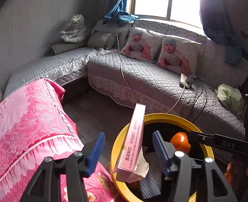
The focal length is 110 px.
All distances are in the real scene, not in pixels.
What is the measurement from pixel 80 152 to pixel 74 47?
174.3 cm

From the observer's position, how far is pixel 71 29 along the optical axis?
122.6 cm

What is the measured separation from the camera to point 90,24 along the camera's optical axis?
4.808 ft

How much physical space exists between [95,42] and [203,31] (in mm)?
1399

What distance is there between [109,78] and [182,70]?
2.087ft

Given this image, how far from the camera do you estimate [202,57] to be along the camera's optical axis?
79.9 cm

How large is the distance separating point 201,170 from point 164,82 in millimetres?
654

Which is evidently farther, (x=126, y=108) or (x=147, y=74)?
(x=126, y=108)

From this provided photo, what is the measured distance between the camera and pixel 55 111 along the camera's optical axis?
284 millimetres

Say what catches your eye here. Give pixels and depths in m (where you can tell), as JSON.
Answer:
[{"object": "green bag", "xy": [230, 98]}, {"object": "grey quilted corner sofa", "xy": [146, 79], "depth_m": 0.671}, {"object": "pink box", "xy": [133, 142]}, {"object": "pink floral cloth", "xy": [28, 131]}, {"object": "yellow-rimmed bin", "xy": [118, 142], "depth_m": 0.225}, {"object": "power strip", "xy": [184, 81], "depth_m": 0.650}]

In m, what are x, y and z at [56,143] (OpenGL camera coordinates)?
(-0.147, -0.089, -0.186)

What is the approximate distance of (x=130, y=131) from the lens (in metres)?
0.124

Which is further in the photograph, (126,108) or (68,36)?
(68,36)

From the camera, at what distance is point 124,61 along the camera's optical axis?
0.943 meters

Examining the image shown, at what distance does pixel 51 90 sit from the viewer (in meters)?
0.421

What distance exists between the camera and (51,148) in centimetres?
16.8

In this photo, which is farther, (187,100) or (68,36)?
(68,36)

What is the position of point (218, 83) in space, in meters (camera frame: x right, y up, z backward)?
(0.935, 0.185, -0.742)
